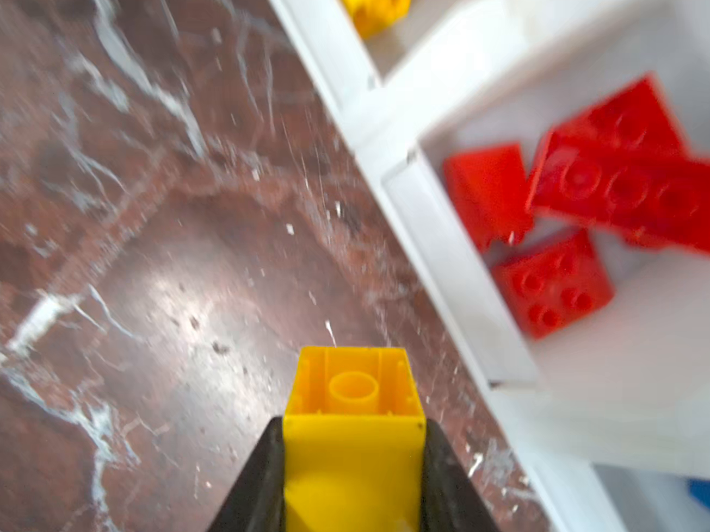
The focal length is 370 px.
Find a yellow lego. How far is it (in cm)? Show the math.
Location: (356, 422)
Opposite edges: (284, 447), (423, 447)
Apparent span = 423 - 284 = 139 px
Real span ≈ 3.1 cm
Distance from the camera = focal length × real span / apparent span = 370 × 3.1 / 139 = 8.3 cm
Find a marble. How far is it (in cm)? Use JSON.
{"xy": [112, 225], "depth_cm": 18.6}
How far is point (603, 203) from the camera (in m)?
0.139
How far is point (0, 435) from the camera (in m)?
0.187
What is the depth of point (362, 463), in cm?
8.2
